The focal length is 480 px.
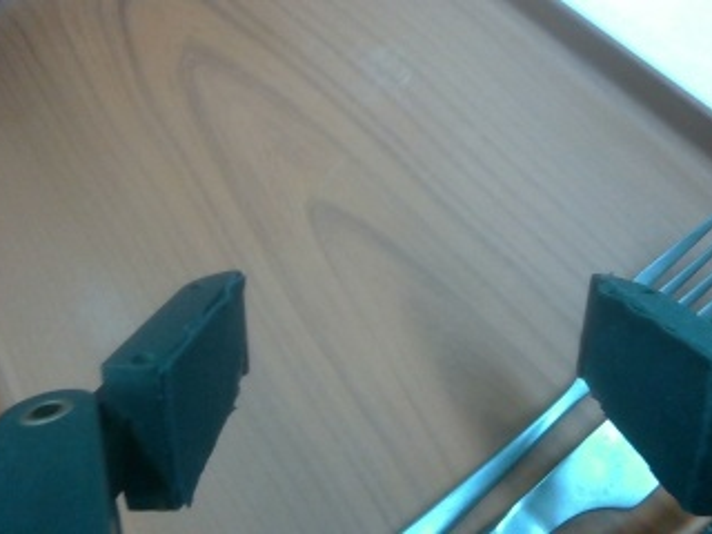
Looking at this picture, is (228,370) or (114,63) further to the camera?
(114,63)

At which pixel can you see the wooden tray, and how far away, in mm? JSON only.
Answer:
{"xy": [265, 167], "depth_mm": 195}

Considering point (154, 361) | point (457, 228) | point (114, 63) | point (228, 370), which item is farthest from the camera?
point (114, 63)

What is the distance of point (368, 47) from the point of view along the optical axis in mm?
200

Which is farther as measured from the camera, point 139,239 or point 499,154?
point 139,239

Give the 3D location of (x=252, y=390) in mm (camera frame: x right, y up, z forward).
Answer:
(-36, -43, 170)

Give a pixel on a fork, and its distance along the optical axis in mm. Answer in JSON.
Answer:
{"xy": [550, 419], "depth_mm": 144}

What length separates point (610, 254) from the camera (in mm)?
154

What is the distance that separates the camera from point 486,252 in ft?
0.54

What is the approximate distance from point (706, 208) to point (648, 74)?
0.05m

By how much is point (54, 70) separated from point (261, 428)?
206mm

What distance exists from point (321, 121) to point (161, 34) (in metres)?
0.10

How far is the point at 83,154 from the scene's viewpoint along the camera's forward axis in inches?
8.68

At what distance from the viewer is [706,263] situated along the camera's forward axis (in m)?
0.15

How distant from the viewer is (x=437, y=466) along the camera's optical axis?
14.8 cm

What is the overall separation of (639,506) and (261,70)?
0.21 meters

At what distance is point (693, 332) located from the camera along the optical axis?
0.07m

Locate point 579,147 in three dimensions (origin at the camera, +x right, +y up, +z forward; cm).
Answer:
(7.8, 4.2, 16.7)

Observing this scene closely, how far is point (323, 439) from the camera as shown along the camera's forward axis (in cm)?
15.9
